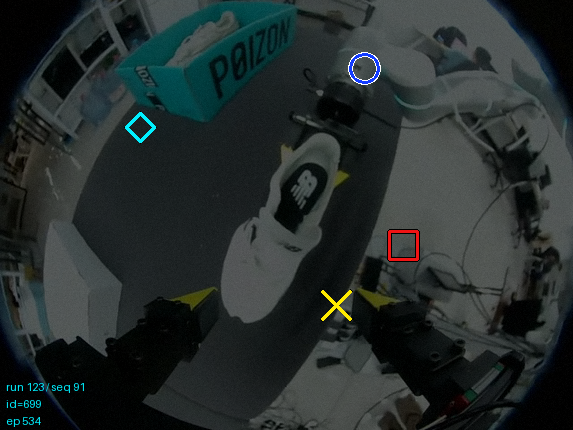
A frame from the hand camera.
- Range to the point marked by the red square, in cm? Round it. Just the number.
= 105
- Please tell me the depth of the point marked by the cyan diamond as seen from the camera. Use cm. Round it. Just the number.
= 32
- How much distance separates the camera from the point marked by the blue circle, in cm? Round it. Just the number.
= 23
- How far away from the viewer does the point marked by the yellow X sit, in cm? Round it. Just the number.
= 31
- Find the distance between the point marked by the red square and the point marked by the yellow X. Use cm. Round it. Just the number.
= 99
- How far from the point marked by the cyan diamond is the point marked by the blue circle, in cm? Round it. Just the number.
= 51
